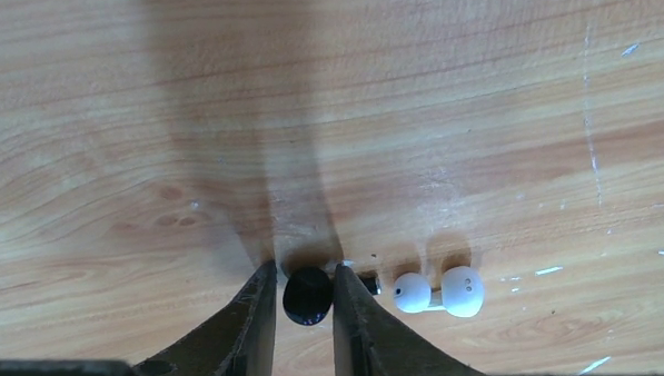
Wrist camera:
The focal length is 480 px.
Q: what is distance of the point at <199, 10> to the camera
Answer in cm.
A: Its depth is about 8.9 cm.
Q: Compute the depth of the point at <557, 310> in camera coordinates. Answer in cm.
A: Its depth is about 18.7 cm.
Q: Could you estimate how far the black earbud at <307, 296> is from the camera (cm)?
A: 14.3 cm.
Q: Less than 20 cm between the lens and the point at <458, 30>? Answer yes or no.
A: Yes.
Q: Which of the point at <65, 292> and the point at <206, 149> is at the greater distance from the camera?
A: Probably the point at <65, 292>.
